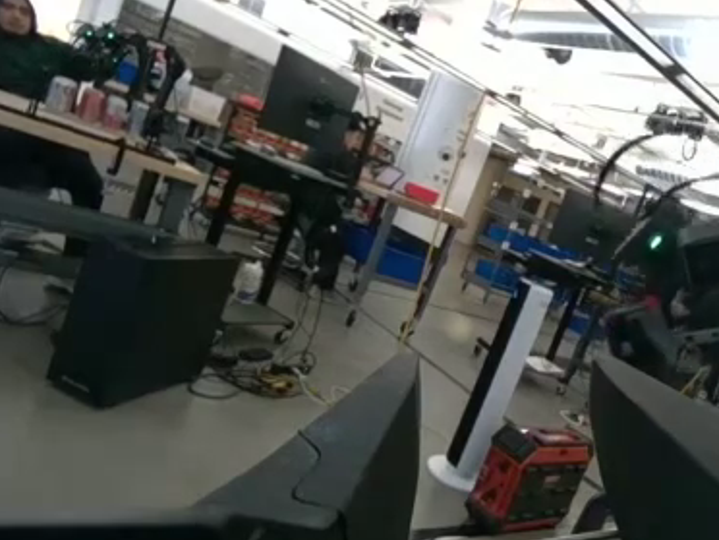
**What's the depth of point (86, 411) in this frame? Use meters.**
Around 2.01m.

**2m — is point (536, 26) closer than that to the camera? Yes or no?**
No

**Report the point-to-point distance between point (536, 26) and point (296, 12). Use meters.**
My estimate is 1.71m.

**is point (553, 246) nearer to camera compared to point (441, 120)
Yes or no?**
Yes

**distance camera point (437, 370)
Use meters.**
It's about 3.31m away.

**Find how much deeper point (296, 12) is than point (372, 326) in this image. Use meters.**
0.81m behind.

**What distance separates point (86, 411) from point (372, 326)? Use meters.**
1.99m or so.

